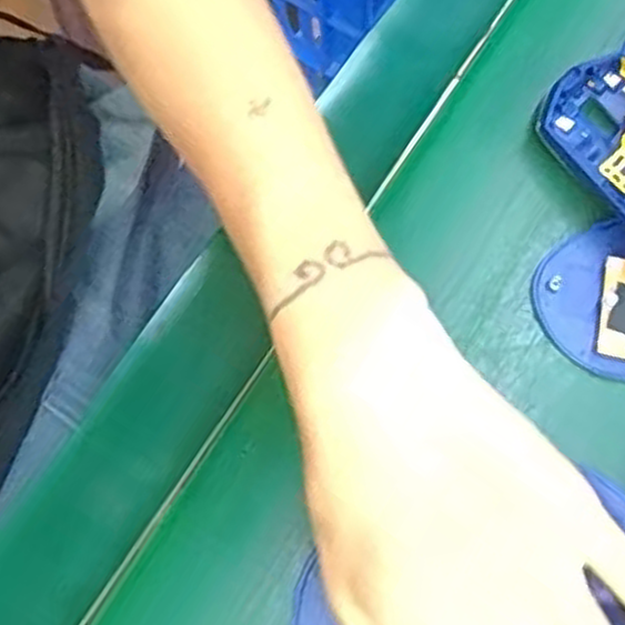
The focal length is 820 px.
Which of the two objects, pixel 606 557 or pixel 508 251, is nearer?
pixel 606 557

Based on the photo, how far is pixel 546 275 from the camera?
14.58 inches

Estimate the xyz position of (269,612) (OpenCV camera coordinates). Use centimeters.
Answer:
(-1.5, 11.2, 35.2)

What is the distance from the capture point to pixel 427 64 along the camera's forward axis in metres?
0.395

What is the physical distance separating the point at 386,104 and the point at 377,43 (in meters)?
0.034

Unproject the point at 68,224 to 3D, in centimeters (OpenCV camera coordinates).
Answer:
(-12.2, -4.7, 42.6)

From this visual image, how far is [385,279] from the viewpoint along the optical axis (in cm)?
28.0

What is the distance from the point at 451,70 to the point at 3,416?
279 millimetres

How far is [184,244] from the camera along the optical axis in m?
0.471

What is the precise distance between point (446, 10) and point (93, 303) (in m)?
0.233

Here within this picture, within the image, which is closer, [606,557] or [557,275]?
[606,557]

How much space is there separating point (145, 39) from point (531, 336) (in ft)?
0.682

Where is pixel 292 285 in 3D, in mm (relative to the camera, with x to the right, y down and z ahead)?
(-6, -11, 278)

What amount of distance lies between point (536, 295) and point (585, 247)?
0.032 m

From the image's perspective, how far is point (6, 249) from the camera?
0.409 metres

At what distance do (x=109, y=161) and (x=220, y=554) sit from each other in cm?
20.3

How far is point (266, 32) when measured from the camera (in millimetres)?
317

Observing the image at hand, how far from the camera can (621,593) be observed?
0.281 metres

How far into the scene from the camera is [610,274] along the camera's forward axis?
14.32 inches

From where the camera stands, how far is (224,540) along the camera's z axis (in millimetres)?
358
